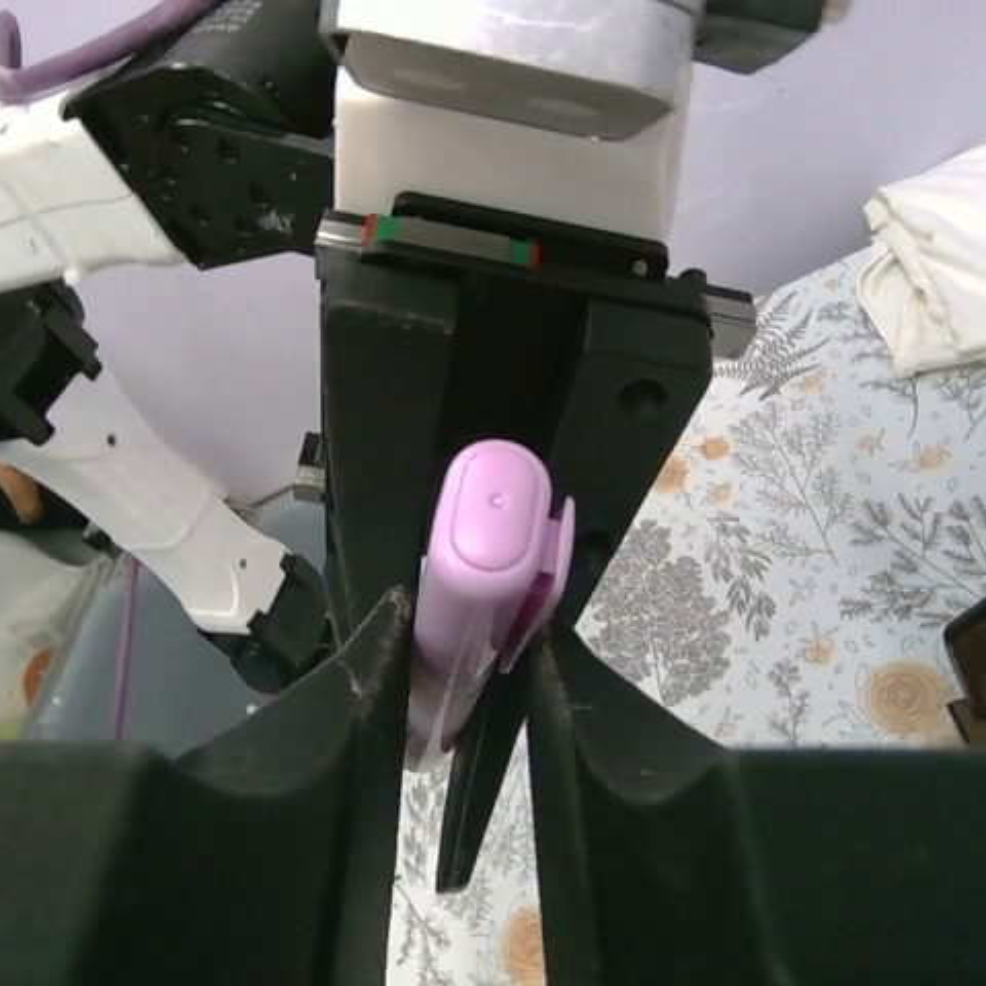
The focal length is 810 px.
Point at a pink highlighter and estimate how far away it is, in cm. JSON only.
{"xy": [498, 559], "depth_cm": 9.9}
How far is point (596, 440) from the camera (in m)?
0.139
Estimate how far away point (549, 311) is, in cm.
13.6
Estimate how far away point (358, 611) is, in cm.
15.5
